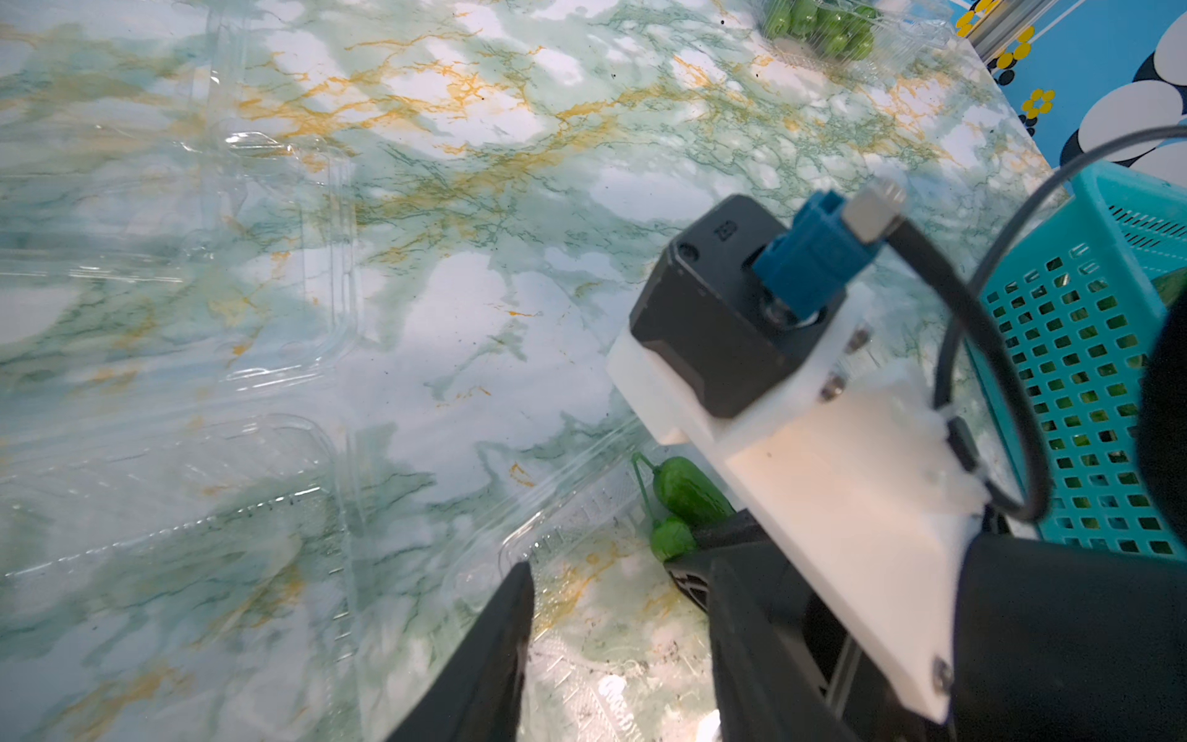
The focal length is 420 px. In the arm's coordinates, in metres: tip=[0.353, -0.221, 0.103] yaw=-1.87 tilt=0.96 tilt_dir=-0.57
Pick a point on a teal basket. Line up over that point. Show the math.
Teal basket: at (1073, 302)
Spot straight below the gripper: (537, 572)
Gap right in the image ~ 0.291 m
Gap up in the image ~ 0.131 m
Image right, in the arm's axes = (cos(yaw), sin(yaw)) = (cos(-1.87), sin(-1.87)) = (-0.295, -0.956)
Image up, in the arm's axes = (-sin(yaw), cos(yaw)) = (0.956, -0.295)
Move = gap right * image right + gap up * image up = 0.291 * (-0.295, -0.956) + 0.131 * (0.956, -0.295) = (0.039, -0.317) m
New position = tip + move = (0.353, -0.221) + (0.039, -0.317) = (0.392, -0.538) m
Distance to move = sqrt(0.039**2 + (-0.317)**2) = 0.319 m
Lined up to begin with (within 0.02 m)? 0.319 >= 0.02, so no
